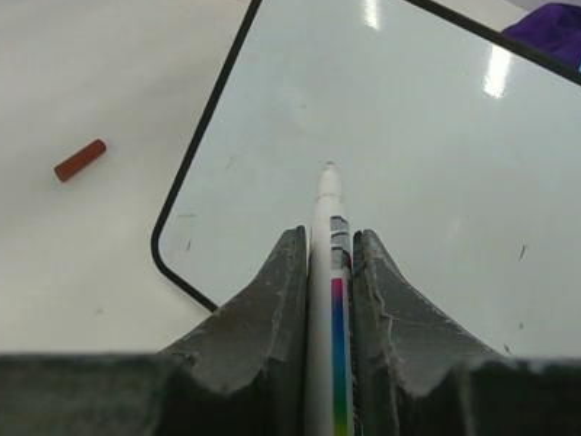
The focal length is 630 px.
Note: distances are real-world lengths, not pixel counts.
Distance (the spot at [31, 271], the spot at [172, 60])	0.23 meters
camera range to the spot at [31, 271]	0.41 meters
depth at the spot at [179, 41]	0.57 meters
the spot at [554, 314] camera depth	0.29 meters
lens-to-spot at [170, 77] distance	0.53 meters
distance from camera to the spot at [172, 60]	0.55 meters
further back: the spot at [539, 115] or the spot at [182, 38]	the spot at [182, 38]
